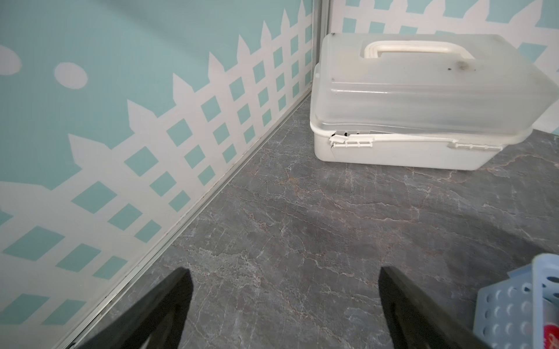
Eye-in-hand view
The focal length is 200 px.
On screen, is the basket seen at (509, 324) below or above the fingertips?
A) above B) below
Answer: B
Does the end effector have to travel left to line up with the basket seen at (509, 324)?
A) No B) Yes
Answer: A
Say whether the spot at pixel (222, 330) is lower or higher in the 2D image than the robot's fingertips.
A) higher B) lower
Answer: B
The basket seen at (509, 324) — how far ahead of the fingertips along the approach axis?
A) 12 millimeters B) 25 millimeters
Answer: B
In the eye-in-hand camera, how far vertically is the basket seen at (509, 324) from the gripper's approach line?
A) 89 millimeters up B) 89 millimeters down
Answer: B
